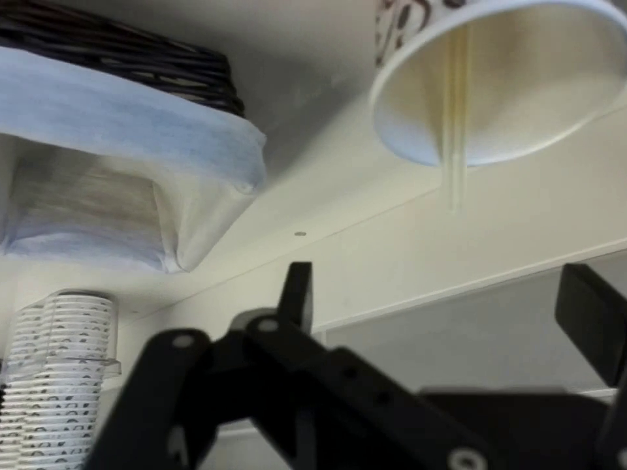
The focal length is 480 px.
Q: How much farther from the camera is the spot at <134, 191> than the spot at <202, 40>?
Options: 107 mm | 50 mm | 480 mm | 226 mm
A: 107 mm
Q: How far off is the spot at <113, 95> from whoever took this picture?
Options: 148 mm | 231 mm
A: 231 mm
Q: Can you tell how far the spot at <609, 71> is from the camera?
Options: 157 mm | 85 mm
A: 157 mm
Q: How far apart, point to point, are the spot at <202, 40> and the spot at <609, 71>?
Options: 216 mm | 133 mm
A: 216 mm
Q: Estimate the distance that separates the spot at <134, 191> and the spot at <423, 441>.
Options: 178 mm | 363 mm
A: 363 mm
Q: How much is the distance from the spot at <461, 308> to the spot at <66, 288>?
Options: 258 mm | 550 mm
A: 550 mm
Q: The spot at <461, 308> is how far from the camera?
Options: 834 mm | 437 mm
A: 437 mm
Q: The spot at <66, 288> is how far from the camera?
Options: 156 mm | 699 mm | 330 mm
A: 699 mm
